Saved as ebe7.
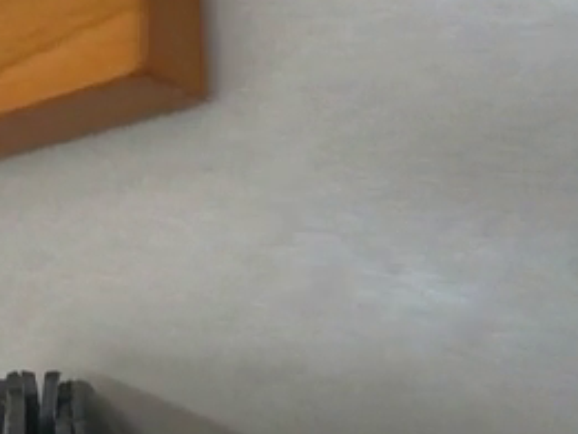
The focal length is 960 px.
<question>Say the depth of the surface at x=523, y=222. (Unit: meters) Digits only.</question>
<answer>0.128</answer>
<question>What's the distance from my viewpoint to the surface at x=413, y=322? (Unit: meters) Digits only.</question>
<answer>0.132</answer>
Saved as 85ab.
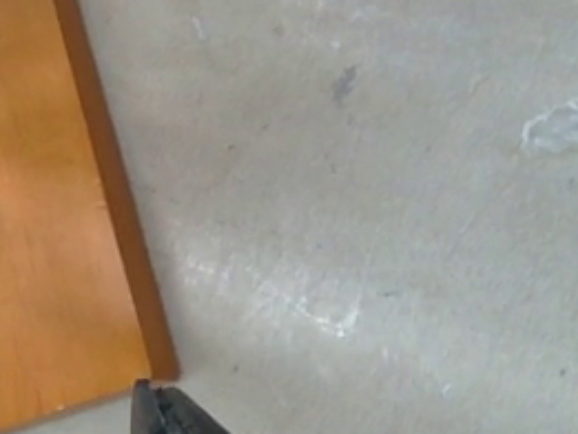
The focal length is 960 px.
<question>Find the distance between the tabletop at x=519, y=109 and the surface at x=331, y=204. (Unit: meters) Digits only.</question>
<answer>0.057</answer>
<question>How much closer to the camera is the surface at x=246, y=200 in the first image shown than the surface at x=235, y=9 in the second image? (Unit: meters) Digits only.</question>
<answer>0.169</answer>
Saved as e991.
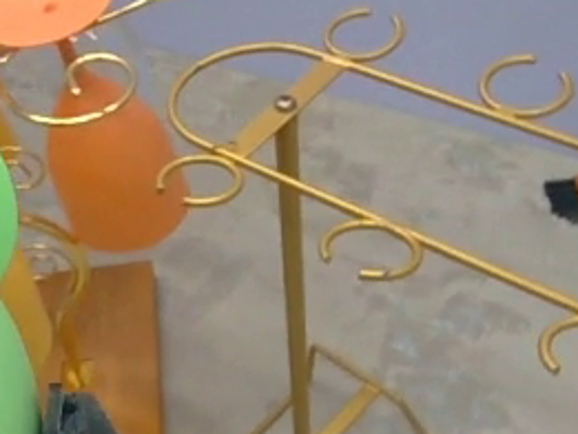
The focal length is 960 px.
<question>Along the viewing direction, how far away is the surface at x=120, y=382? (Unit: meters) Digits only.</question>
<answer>0.700</answer>
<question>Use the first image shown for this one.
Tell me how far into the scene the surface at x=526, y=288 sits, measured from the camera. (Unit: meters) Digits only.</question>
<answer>0.126</answer>
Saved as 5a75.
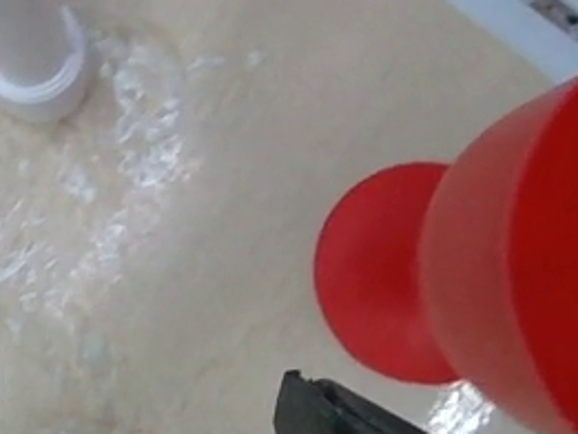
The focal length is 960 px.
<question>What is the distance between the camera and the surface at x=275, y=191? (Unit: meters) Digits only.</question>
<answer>0.339</answer>
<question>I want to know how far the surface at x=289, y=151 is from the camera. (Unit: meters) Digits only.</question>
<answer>0.341</answer>
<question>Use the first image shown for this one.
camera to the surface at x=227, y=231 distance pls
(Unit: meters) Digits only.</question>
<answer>0.146</answer>
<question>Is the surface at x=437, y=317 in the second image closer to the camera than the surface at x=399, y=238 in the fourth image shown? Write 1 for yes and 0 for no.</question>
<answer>1</answer>
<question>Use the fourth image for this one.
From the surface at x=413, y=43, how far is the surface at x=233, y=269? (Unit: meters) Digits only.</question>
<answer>0.100</answer>
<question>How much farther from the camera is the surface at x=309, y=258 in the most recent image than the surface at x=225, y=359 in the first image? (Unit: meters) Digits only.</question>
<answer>0.197</answer>
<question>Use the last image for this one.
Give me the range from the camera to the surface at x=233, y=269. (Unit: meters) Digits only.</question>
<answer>0.335</answer>
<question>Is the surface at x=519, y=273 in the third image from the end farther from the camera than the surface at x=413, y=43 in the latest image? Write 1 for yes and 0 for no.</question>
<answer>0</answer>
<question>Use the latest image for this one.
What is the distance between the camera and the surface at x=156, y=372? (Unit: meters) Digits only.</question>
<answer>0.327</answer>
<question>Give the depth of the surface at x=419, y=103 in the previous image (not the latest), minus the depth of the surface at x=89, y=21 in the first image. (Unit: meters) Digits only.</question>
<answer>0.789</answer>
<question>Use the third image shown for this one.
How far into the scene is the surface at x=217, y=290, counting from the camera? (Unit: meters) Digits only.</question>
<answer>0.783</answer>
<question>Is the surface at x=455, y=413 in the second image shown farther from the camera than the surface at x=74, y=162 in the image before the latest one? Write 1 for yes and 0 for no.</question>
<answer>0</answer>
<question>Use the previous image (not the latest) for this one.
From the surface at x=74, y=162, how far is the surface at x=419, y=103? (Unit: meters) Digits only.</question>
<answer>0.448</answer>
